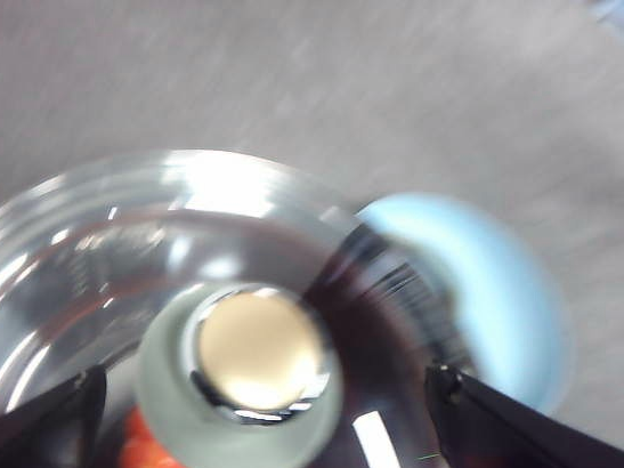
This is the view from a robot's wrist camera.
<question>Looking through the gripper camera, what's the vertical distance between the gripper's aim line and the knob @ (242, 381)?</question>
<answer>0.4 in down</answer>
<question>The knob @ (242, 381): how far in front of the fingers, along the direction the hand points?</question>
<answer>0.6 in</answer>
